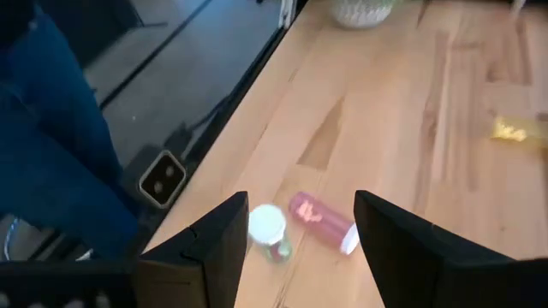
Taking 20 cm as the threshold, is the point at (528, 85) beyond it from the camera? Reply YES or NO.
YES.
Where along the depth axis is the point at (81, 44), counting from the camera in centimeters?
187.4 cm.
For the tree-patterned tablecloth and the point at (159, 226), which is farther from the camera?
Not in the image.
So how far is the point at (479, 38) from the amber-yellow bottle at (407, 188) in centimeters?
Amber-yellow bottle not found.
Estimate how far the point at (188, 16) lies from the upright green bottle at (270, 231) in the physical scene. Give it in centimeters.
246.0 cm.
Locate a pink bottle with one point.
(321, 219)
